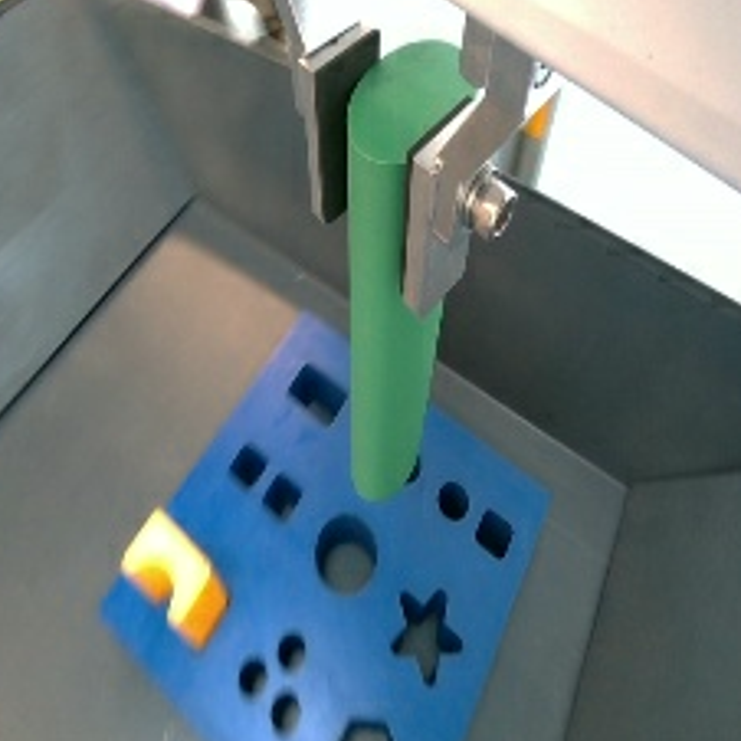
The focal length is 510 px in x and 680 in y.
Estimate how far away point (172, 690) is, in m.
0.320
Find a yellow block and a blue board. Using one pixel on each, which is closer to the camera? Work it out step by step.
Yellow block: at (162, 559), depth ≈ 30.5 cm
Blue board: at (349, 618), depth ≈ 33.9 cm
Compare the depths: 30.5 < 33.9
Closer: yellow block
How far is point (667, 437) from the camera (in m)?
0.392
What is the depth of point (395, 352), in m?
0.169
